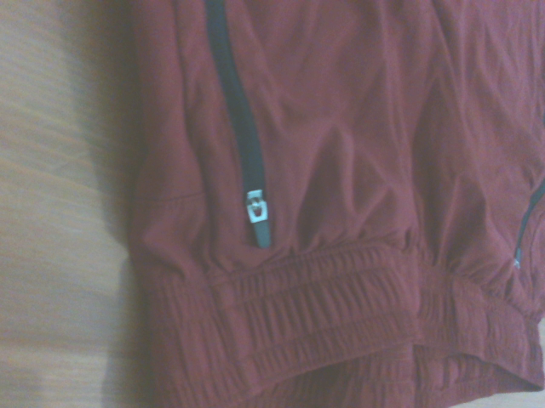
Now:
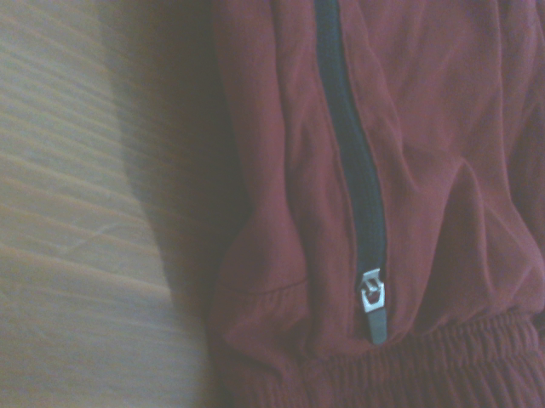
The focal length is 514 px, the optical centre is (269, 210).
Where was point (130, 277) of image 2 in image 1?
[97, 191]
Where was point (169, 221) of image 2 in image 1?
[125, 153]
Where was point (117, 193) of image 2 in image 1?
[85, 130]
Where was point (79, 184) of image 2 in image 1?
[58, 123]
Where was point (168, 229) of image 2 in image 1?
[124, 158]
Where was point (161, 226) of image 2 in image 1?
[118, 156]
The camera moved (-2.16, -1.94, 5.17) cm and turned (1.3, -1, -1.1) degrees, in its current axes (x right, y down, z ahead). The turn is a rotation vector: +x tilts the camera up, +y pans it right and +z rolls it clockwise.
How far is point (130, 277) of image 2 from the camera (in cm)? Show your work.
Match in image 1: (97, 191)
Lens distortion: small
With the camera's turn undone = (97, 191) rotated by (-1.3, 1, 1.1) degrees = (107, 200)
Parallax in y = 200 - 277 = -77 px
Pixels from centre = 200 - 210 = -10 px
Depth = (focal length × move down - pixels from centre × move ahead) / parallax = (514 × (-1.94) - (-10) × 5.17) / (-77) = (-997.16 - (-51.7)) / (-77) = -945.46 / (-77) = 12.3 cm
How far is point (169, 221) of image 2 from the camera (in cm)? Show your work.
Match in image 1: (125, 153)
Lens distortion: small
With the camera's turn undone = (125, 153) rotated by (-1.3, 1, 1.1) degrees = (136, 162)
Parallax in y = 162 - 221 = -59 px
Pixels from centre = 162 - 210 = -48 px
Depth = (focal length × move down - pixels from centre × move ahead) / parallax = (514 × (-1.94) - (-48) × 5.17) / (-59) = (-997.16 - (-248.16)) / (-59) = -749 / (-59) = 12.7 cm
